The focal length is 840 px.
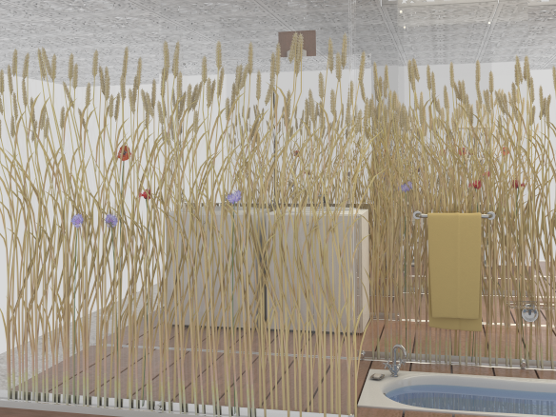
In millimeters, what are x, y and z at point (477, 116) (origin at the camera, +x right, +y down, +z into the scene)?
(1105, -515, 4805)

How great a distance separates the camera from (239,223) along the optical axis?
3809 millimetres

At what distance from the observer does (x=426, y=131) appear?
486 centimetres

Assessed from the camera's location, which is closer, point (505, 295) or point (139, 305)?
point (139, 305)

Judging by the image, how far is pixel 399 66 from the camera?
16.0ft

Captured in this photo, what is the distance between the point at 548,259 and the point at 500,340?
0.52 metres

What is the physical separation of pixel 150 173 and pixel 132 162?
4.1 inches

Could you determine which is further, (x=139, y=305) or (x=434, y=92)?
(x=434, y=92)

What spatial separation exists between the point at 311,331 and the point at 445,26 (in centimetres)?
203

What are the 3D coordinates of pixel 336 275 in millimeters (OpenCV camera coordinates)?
(251, 290, 3742)

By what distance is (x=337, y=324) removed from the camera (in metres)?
3.76

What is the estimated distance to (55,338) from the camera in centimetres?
401

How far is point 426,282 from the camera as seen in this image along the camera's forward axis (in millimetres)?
4913

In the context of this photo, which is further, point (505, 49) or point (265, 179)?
point (505, 49)

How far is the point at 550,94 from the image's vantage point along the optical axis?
4.72 m

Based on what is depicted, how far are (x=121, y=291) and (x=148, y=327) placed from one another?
0.70ft

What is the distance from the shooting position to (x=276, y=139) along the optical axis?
3753mm

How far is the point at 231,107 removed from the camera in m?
3.78

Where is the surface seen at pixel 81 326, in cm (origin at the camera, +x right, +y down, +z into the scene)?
(-93, 56, 399)

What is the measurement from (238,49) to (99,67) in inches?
26.6

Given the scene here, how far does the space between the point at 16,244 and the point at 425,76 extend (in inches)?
95.8
